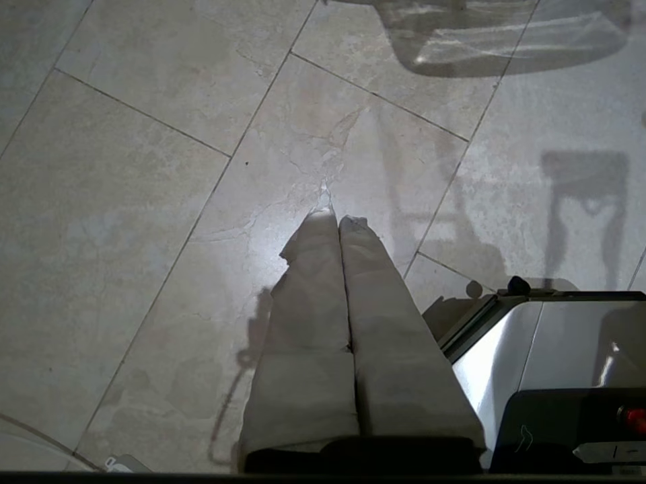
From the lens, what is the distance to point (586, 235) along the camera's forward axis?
0.743 m

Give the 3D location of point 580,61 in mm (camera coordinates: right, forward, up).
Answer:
(435, 769, 307)

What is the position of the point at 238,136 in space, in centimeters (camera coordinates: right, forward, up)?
(-14.2, 71.9, 17.4)

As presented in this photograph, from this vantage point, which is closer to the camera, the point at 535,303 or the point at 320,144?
the point at 535,303

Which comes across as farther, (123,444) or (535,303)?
(123,444)

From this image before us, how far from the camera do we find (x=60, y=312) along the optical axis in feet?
2.214

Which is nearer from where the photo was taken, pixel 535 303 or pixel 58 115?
pixel 535 303

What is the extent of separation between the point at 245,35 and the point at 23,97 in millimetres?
385

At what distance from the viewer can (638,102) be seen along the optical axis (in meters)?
0.769

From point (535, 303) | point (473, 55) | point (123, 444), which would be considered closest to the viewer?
point (535, 303)

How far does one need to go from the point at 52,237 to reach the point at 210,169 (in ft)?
0.915

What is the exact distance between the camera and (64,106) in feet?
2.296

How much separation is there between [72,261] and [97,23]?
402 millimetres

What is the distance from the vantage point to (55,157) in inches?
27.23

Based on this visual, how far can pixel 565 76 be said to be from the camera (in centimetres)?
76.5

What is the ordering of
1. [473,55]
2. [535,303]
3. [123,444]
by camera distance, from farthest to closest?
[473,55], [123,444], [535,303]

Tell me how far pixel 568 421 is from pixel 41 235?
2.519 ft

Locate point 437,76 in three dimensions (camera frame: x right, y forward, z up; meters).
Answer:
(0.190, 0.751, 0.278)

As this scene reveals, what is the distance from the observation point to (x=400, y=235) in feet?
2.373

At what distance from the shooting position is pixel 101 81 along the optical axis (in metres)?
0.709

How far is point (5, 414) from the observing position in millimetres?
659

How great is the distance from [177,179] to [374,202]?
32.5 cm

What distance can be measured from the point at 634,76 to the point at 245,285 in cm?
74.3
